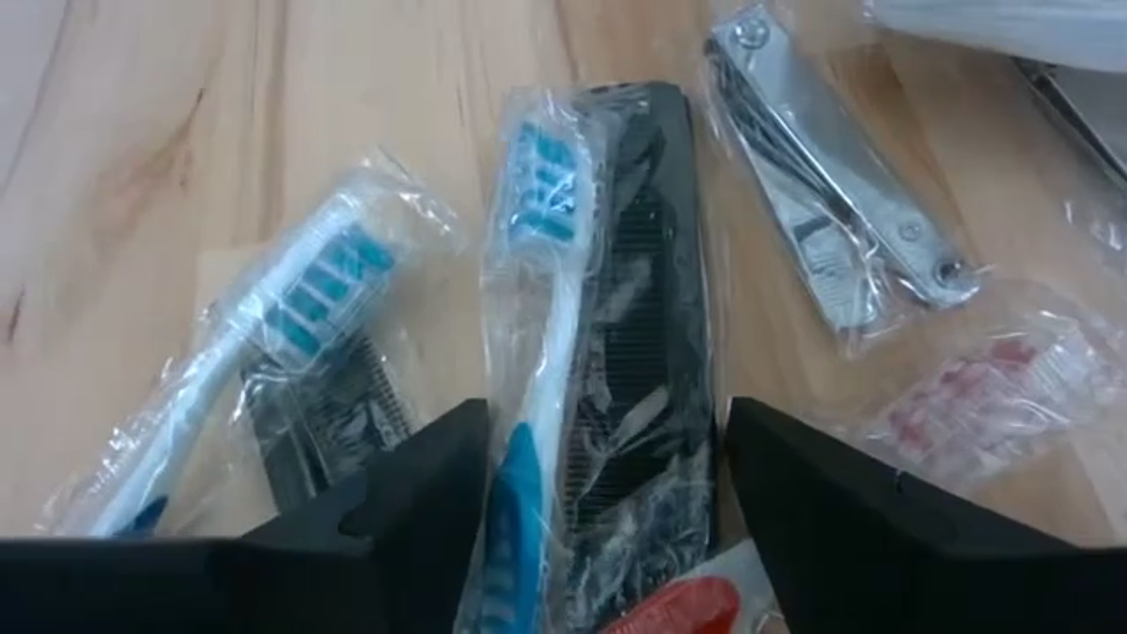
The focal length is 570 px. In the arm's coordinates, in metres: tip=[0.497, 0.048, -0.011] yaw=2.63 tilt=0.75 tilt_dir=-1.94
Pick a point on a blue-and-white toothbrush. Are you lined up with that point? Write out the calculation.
Blue-and-white toothbrush: pixel (550, 203)
Going straight down, the gripper lands at: (619, 422)
Offset right in the image ≈ -0.012 m
Offset up in the image ≈ 0.040 m
Image right, in the arm's axes = (cos(yaw), sin(yaw)) = (cos(2.63), sin(2.63)) = (-0.872, 0.490)
Image up, in the arm's axes = (-sin(yaw), cos(yaw)) = (-0.490, -0.872)
Move = offset right × image right + offset up × image up = -0.012 × (-0.872, 0.490) + 0.040 × (-0.490, -0.872) = (-0.009, -0.041) m
Target = tip + move = (0.497, 0.048) + (-0.009, -0.041) = (0.488, 0.007) m
Length of the move = √((-0.009)² + (-0.041)²) = 0.042 m
Lined up (within 0.02 m)? 0.042 ≥ 0.02, so no
